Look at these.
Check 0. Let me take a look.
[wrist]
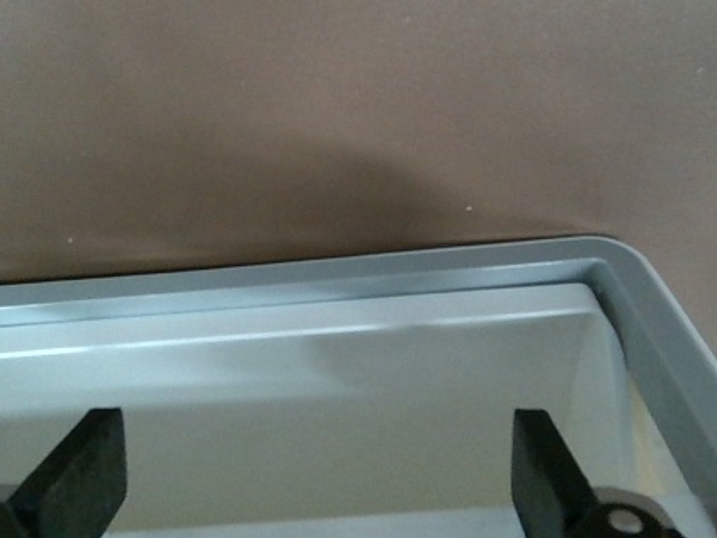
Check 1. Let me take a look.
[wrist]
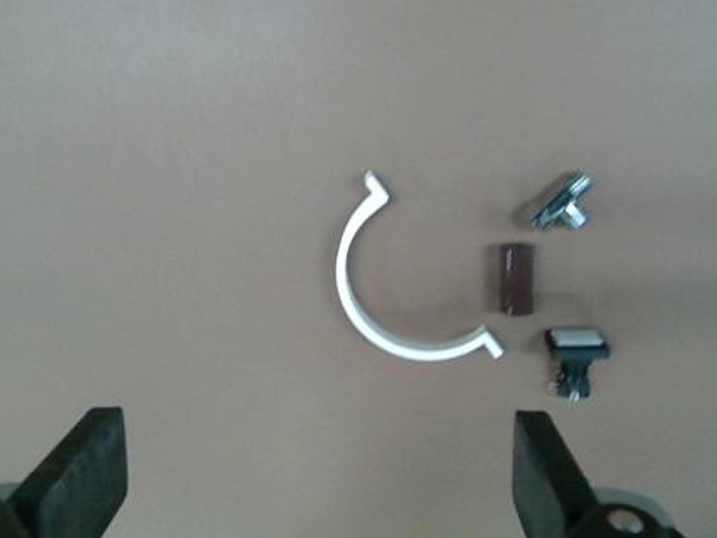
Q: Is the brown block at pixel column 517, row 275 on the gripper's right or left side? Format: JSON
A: {"estimate": "right"}
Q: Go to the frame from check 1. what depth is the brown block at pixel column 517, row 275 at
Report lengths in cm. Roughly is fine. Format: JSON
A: {"estimate_cm": 57}
